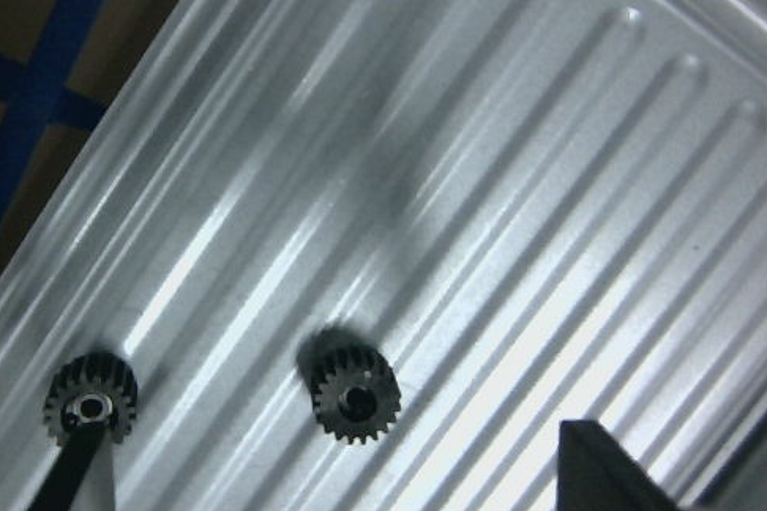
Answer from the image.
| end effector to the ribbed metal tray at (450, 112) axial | 2.6 centimeters |
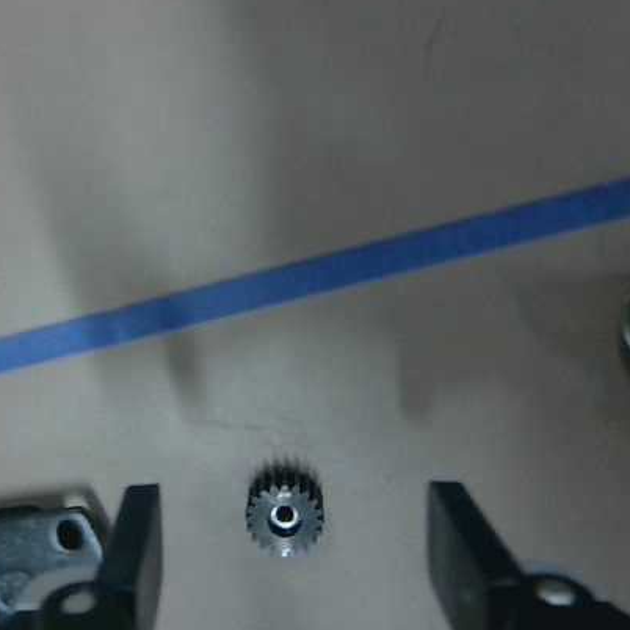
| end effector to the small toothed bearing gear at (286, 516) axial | 3.9 centimeters |
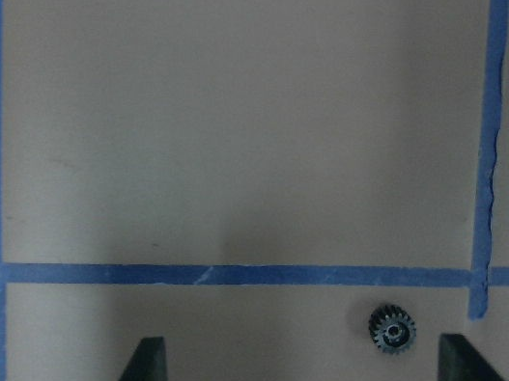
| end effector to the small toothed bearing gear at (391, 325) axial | 6.1 centimeters |
